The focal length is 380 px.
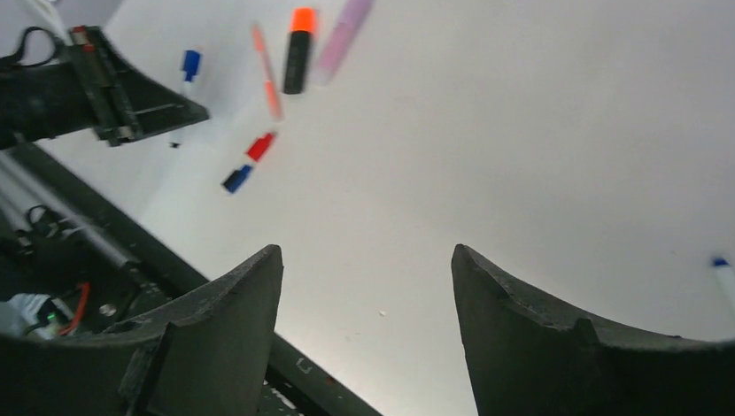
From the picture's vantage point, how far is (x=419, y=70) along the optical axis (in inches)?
15.33

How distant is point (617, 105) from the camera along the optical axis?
320mm

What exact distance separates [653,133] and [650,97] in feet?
0.106

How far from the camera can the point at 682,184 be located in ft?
0.951

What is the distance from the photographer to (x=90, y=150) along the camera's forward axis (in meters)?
0.512

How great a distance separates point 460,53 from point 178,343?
0.382 m

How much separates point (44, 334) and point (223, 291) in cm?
49.6

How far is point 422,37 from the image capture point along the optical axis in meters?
0.399

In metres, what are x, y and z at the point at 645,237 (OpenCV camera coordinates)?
(0.213, 0.023, 0.288)

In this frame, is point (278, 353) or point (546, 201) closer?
point (546, 201)

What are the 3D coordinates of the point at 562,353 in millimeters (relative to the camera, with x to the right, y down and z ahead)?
(33, 25, 64)

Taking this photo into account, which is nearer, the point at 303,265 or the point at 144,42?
the point at 303,265

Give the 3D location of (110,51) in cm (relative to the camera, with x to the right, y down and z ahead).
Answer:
(-22.9, -13.9, 33.8)

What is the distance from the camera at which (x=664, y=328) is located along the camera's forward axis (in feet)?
0.883

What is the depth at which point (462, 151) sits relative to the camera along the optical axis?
352 mm

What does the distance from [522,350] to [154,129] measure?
0.394m

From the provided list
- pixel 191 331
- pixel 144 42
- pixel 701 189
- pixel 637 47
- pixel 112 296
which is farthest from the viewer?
pixel 144 42

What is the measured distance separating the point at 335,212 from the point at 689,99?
316 mm

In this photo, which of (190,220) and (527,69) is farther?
(190,220)

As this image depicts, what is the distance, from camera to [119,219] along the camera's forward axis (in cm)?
46.1

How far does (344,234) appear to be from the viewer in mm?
367

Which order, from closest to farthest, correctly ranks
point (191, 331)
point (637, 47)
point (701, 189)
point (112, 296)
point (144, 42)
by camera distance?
1. point (191, 331)
2. point (701, 189)
3. point (637, 47)
4. point (112, 296)
5. point (144, 42)

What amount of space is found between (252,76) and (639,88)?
39.8 centimetres
